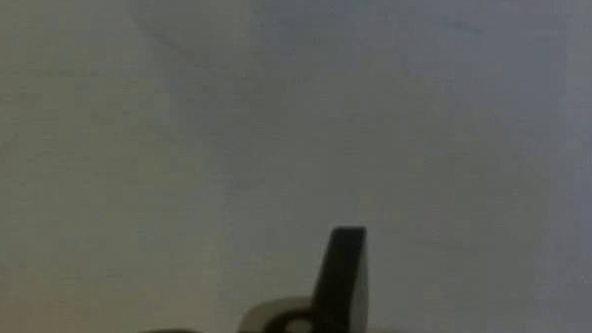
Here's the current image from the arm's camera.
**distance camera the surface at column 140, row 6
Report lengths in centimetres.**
~19.2 cm

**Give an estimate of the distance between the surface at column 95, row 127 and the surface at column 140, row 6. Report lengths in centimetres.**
~3.5 cm

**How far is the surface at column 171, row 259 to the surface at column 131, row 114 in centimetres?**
~4.1 cm

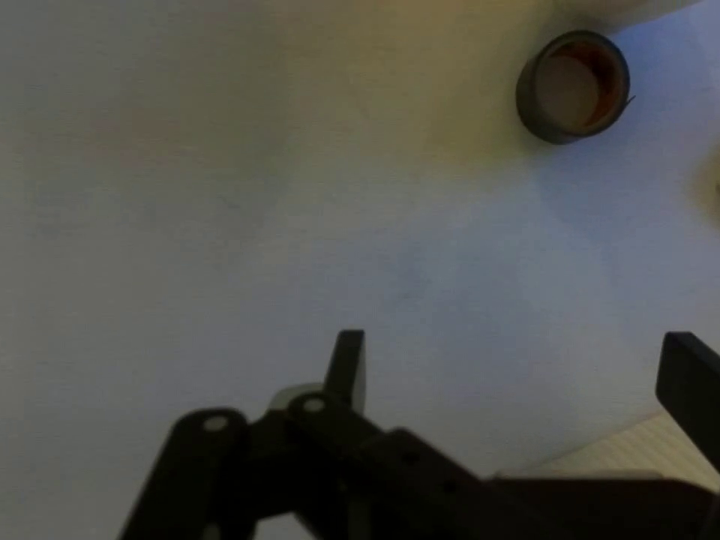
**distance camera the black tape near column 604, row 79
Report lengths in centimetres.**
~25.8 cm

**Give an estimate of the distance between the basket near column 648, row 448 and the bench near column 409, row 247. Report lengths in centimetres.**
~16.2 cm

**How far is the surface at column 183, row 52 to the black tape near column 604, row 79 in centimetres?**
~20.3 cm

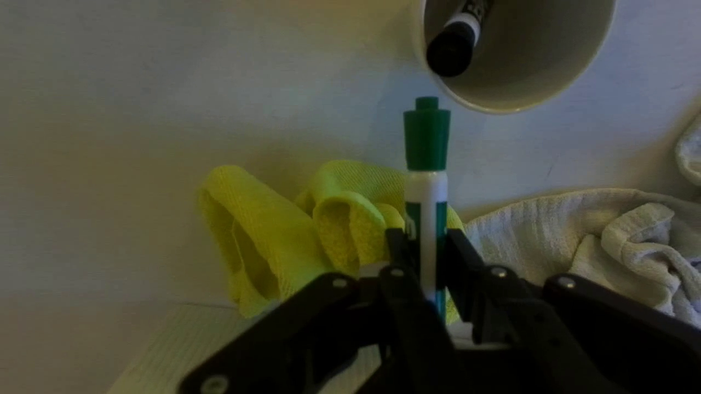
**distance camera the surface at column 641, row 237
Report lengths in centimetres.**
~30.3 cm

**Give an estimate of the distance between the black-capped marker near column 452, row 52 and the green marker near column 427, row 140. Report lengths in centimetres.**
~3.9 cm

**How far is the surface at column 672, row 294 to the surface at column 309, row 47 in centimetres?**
~31.6 cm

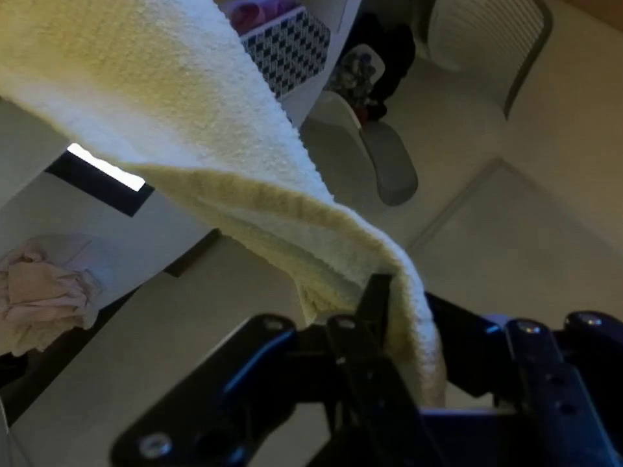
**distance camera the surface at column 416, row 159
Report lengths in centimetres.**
~193.3 cm

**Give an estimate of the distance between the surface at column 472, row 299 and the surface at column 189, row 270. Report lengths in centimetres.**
~124.6 cm

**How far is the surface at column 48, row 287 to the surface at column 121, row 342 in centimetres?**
~150.6 cm

